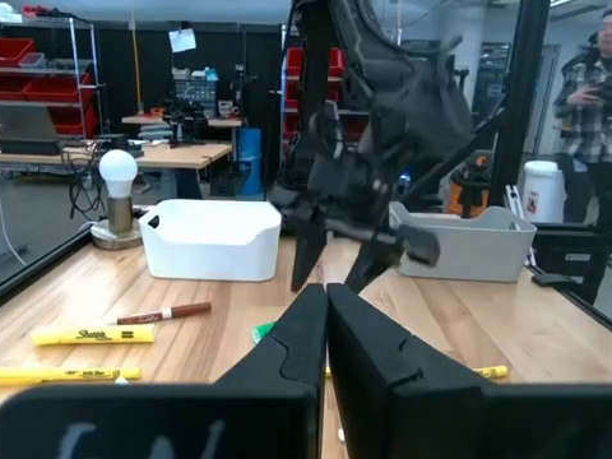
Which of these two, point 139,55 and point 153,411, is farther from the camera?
point 139,55

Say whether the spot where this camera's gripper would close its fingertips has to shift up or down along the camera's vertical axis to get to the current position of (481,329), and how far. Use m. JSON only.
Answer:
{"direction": "down", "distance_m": 0.097}

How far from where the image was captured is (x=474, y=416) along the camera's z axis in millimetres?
38

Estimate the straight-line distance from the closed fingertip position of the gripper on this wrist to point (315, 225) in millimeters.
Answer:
321

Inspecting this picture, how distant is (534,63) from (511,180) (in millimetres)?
194

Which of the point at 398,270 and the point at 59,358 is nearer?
the point at 59,358

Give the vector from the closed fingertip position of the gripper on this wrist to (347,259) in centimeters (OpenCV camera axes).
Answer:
(6.1, 2.9, 56.9)

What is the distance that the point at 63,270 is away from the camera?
0.585 m

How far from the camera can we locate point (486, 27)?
4056 mm

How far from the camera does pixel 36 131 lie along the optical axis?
1968 mm

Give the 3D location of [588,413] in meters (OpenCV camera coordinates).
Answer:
(0.024, 0.016, 0.035)

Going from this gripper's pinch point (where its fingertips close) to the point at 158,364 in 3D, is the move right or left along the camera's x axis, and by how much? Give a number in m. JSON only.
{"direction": "left", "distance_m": 0.149}

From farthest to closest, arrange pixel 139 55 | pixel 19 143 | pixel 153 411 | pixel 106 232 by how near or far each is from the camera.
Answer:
pixel 139 55, pixel 19 143, pixel 106 232, pixel 153 411

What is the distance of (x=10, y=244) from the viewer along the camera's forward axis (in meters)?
2.685

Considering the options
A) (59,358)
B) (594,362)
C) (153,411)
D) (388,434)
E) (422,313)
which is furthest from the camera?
(422,313)

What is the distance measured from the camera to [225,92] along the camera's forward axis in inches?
158.87

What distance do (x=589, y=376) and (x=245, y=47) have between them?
13.383ft

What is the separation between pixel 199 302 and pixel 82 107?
143.85 inches

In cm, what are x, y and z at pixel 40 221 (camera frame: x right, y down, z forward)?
(-218.0, -6.8, 328.4)

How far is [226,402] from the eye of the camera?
0.114 feet

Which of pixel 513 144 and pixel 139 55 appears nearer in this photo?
pixel 513 144

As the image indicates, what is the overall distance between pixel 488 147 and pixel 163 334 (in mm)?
637

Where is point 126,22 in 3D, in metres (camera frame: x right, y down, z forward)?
(-1.662, -1.921, 3.758)

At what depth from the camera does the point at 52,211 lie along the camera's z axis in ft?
11.640

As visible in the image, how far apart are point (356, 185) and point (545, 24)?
1.765 ft

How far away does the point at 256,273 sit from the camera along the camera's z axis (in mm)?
576

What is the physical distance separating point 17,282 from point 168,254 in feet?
0.644
